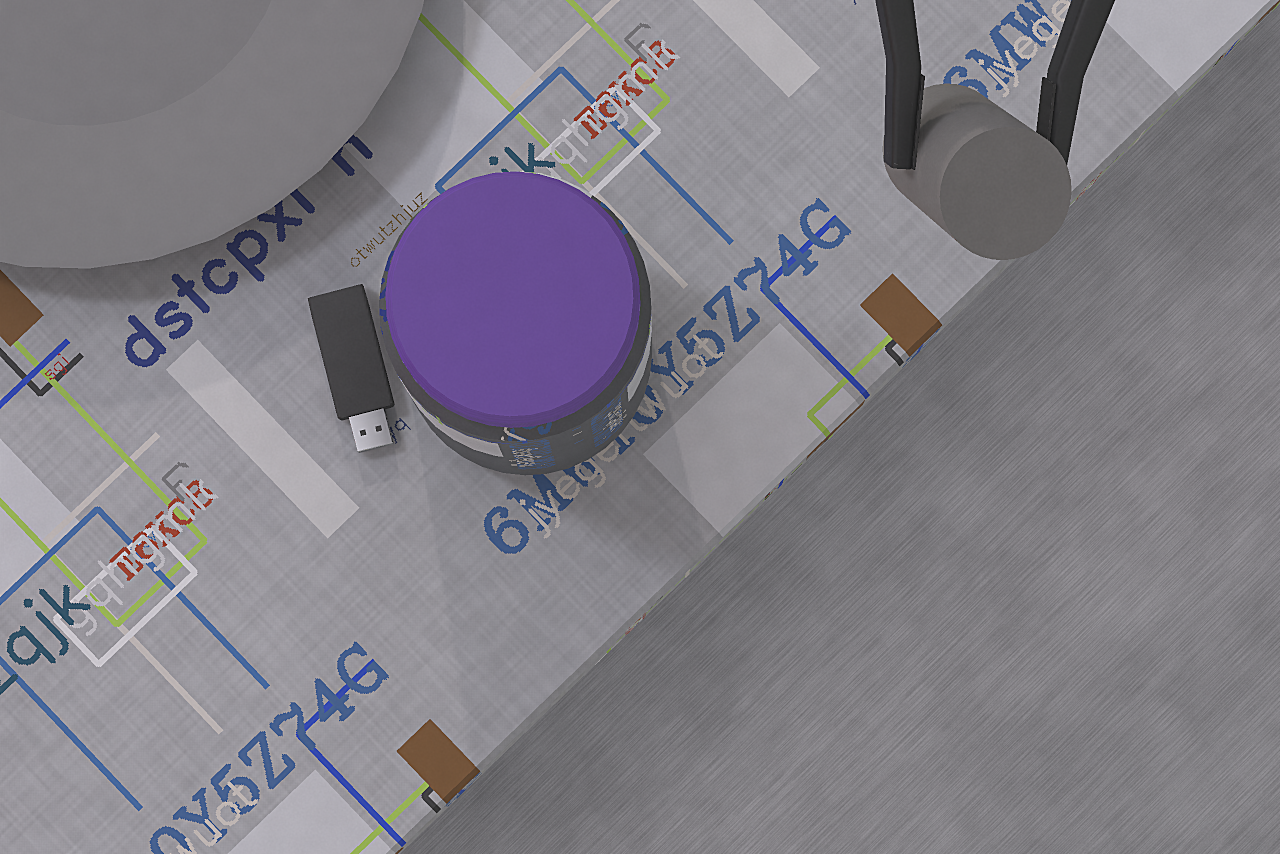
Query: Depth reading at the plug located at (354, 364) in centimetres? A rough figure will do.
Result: 121 cm.
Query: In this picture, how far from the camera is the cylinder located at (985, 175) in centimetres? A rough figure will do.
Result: 86 cm.
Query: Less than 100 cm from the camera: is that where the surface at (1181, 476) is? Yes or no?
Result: No.
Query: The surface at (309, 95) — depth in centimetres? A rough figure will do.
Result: 121 cm.
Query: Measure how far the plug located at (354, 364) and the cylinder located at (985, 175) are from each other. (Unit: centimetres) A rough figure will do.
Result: 39 cm.
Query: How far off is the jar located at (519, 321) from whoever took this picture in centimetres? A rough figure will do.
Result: 109 cm.
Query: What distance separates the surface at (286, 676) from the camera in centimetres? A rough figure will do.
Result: 121 cm.
